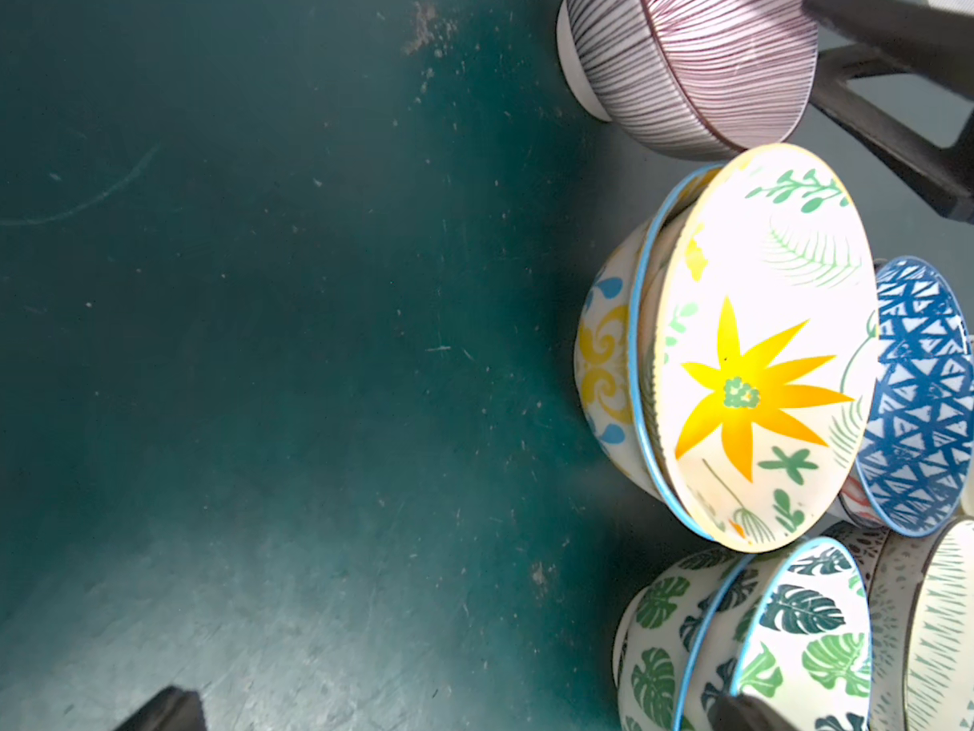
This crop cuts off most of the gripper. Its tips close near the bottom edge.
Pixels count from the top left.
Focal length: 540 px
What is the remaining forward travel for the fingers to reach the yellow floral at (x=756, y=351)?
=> Around 14.3 cm forward.
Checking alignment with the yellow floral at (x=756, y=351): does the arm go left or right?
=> Right, no doubt.
